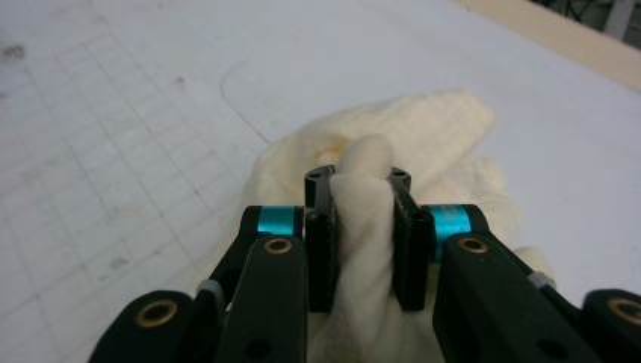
What's the z-distance of the cloth seen at 365,220 from the camera?

86 mm

Compute the depth of point 327,31 in camera coordinates.

285 mm

Which of point 65,136 and point 154,21 is the camera farther from?

point 154,21

Looking at this photo, is point 561,120 farther from the camera than point 504,220? Answer yes or no.

yes

How far into the scene is point 111,183, counting from the camera?

205 mm

distance the cloth seen at 365,220 and point 327,31

244 mm

If I'm looking through this camera, how far away is point 56,200?

199 mm

